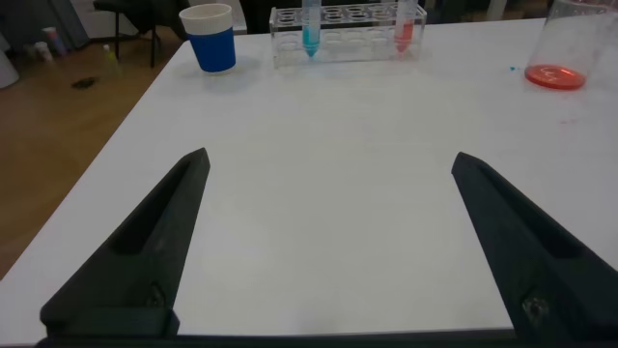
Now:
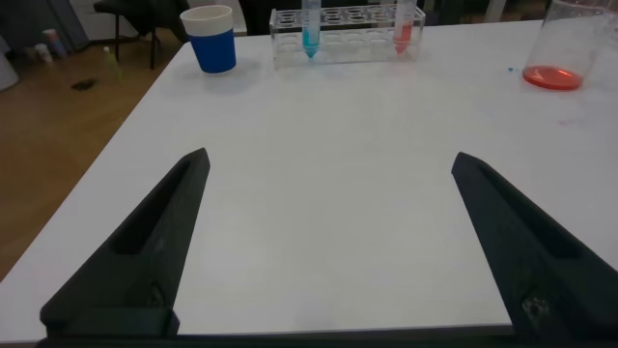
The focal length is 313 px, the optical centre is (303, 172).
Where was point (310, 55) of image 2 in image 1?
[310, 54]
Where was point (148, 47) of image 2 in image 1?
[148, 46]
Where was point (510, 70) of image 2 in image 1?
[512, 69]
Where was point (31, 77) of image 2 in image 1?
[31, 76]
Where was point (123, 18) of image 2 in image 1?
[122, 16]
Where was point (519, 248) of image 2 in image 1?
on the gripper
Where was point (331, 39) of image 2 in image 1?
[332, 37]
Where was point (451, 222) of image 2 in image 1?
[453, 223]
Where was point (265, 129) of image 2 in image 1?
[265, 128]
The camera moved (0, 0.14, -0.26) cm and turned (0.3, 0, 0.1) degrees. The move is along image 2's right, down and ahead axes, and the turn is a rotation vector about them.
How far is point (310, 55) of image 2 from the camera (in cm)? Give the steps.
Same point in image 1: (310, 54)
Lens distortion: small
With the camera's turn undone = (310, 54) rotated by (-0.3, 0, -0.1) degrees = (310, 56)
Parallax in y = 56 - 55 = 1 px, too small to triangulate
Estimated depth ~ 51.0 cm
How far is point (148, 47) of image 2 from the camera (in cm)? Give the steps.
Same point in image 1: (148, 46)
Lens distortion: small
With the camera's turn undone = (148, 46) rotated by (-0.3, 0, -0.1) degrees = (148, 48)
Parallax in y = 48 - 47 = 1 px, too small to triangulate
Estimated depth ~ 260.7 cm
